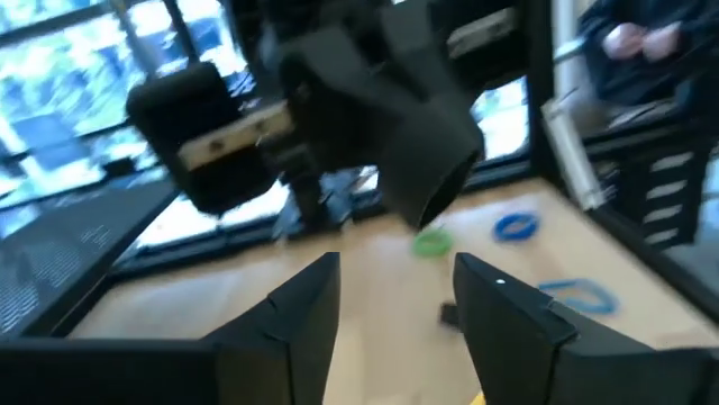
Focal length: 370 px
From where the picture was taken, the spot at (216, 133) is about 153 millimetres away.
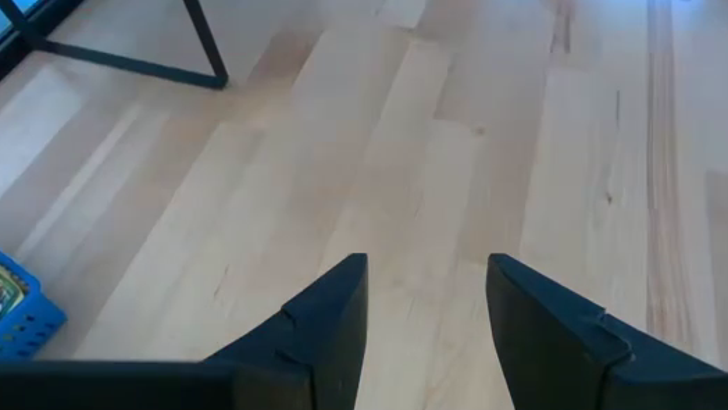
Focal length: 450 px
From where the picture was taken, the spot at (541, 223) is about 349 millimetres away.
